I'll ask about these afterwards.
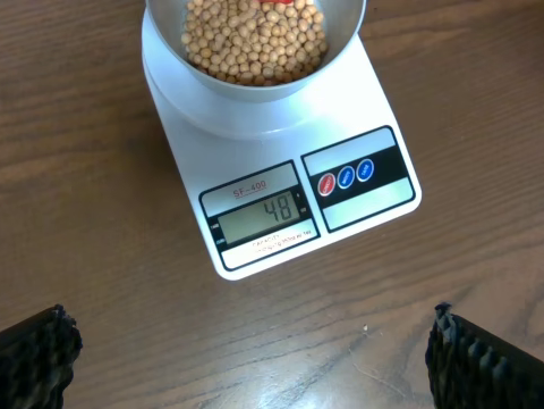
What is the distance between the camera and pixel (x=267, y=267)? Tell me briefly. 9.8 inches.
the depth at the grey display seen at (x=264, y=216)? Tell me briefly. 9.8 inches.
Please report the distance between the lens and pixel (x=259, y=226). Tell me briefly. About 9.7 inches from the camera.
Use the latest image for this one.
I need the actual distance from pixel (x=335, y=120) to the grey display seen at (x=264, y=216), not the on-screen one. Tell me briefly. roughly 3.3 inches
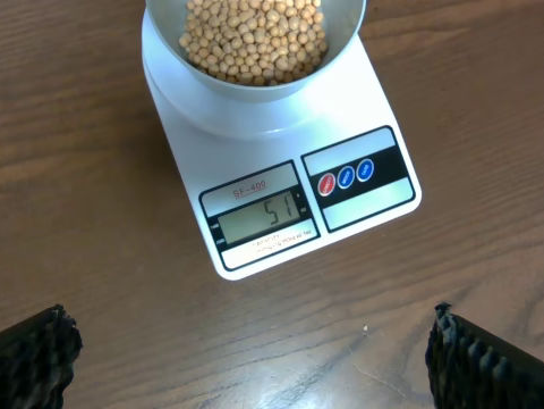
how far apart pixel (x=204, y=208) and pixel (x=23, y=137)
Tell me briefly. The distance is about 5.6 inches.
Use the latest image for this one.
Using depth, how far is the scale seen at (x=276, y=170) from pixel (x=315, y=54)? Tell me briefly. ~3.0 inches
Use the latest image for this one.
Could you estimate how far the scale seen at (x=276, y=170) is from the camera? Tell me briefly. That's 9.9 inches.
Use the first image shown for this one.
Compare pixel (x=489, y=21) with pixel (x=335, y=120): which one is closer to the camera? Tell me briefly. It's pixel (x=335, y=120).
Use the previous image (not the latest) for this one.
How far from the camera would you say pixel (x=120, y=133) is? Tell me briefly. Pixel (x=120, y=133) sits about 10.3 inches away.
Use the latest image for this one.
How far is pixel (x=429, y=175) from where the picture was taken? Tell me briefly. It's roughly 11.3 inches from the lens.
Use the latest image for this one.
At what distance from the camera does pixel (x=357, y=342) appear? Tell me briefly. Maybe 10.3 inches.
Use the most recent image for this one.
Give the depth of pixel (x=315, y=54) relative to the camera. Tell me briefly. Approximately 8.9 inches.
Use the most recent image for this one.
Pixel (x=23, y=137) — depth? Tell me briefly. Roughly 10.0 inches from the viewpoint.
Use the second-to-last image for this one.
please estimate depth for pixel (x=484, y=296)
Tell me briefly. I'd say 10.9 inches.
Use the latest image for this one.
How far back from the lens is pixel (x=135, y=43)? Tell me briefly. Pixel (x=135, y=43) sits about 10.7 inches away.
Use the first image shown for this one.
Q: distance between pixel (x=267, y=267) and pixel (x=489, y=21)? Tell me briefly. Roughly 10.8 inches in a straight line.
